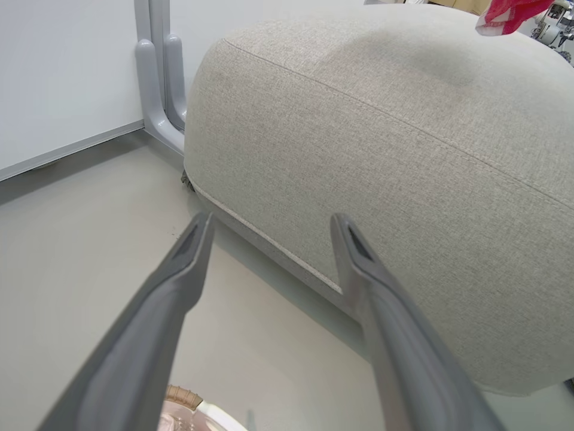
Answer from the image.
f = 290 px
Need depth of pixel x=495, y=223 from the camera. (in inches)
10.1 inches
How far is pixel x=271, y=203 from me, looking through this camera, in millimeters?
367 millimeters
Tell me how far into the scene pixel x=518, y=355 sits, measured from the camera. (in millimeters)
296 millimeters
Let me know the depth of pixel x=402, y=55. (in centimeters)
32.7 centimeters
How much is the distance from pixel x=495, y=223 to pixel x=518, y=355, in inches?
5.7 inches
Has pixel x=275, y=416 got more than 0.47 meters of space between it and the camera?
No
